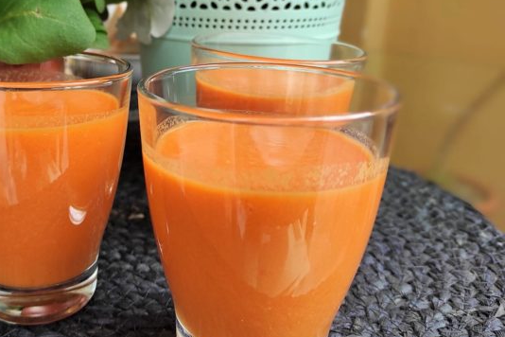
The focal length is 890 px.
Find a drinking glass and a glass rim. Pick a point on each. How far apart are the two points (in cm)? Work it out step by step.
Drinking glass: at (263, 208), depth ≈ 29.4 cm
Glass rim: at (264, 115), depth ≈ 29.8 cm
Difference across the image ≈ 3.1 cm
Depth difference = 29.8 - 29.4 = 0.4 cm
Distance = √(difference across the image² + depth difference²) = √(3.1² + 0.4²) = 3.1 cm
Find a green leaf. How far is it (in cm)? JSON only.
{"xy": [35, 22], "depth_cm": 35.5}
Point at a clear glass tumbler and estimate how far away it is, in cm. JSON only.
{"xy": [30, 173], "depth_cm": 34.1}
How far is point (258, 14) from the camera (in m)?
0.443
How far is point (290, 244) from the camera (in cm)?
29.8
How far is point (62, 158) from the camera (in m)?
0.342
